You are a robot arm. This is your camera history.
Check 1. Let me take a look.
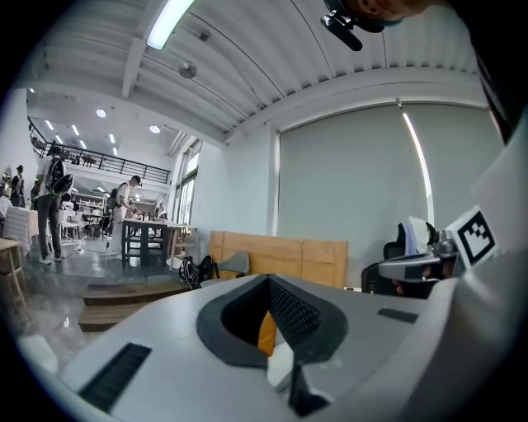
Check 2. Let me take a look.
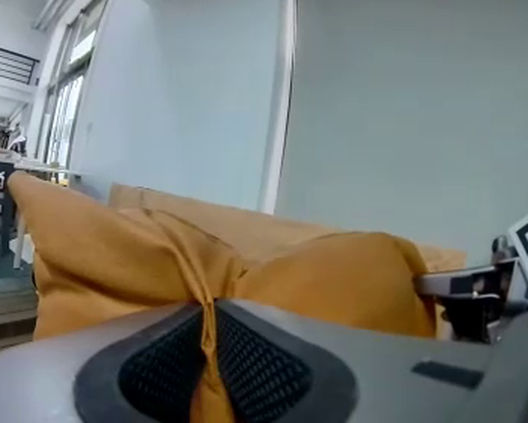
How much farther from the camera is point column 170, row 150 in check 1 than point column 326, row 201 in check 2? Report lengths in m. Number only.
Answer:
4.21
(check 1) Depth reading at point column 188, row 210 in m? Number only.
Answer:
3.97
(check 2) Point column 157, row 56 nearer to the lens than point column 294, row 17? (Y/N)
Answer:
N
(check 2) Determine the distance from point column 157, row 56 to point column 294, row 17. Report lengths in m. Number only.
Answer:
1.03
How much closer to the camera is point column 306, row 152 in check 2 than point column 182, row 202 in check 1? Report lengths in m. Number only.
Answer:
3.28
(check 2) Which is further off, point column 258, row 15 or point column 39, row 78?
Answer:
point column 39, row 78
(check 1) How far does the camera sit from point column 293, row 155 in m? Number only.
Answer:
1.58
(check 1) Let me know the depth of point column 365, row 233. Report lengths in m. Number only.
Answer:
1.01
